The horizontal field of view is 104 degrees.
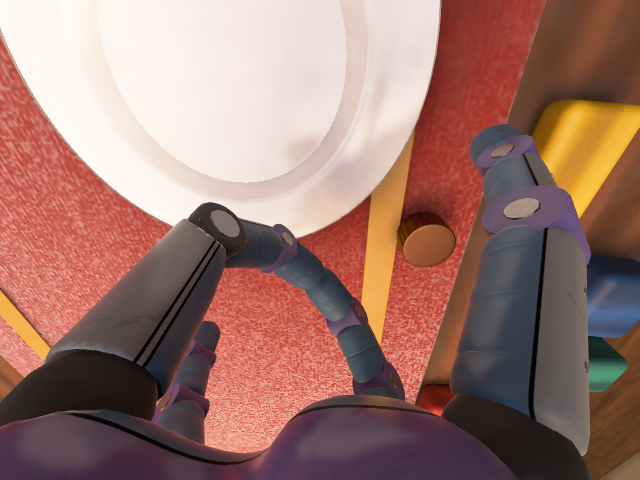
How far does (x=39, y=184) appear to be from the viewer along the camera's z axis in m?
0.22

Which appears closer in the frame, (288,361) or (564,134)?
(564,134)

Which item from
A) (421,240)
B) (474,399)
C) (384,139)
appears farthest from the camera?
(421,240)

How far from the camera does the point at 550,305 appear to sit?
0.172ft

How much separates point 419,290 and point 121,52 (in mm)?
307

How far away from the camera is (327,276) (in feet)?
0.49

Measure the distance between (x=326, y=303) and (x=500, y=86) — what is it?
18.5 centimetres

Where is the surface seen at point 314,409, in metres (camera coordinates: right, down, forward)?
(-0.001, 0.023, 0.033)

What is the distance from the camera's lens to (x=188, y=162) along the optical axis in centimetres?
19.7

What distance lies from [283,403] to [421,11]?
1.530 ft

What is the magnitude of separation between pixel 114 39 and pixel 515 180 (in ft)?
0.78

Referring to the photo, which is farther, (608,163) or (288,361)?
(288,361)

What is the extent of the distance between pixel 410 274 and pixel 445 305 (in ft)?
0.20

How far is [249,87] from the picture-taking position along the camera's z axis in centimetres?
17.0

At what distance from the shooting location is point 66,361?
45 mm

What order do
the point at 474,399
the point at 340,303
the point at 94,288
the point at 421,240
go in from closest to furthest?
the point at 474,399
the point at 340,303
the point at 421,240
the point at 94,288

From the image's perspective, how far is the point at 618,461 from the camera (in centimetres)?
208.9

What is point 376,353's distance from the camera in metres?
0.14

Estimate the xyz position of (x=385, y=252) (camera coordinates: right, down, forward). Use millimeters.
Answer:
(62, 12, 237)

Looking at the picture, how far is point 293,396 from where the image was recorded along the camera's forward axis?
37.6 centimetres

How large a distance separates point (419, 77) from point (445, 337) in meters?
0.28

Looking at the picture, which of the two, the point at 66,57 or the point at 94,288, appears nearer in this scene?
the point at 66,57

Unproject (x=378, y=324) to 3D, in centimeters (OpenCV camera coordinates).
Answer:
(6.7, 9.6, 28.6)
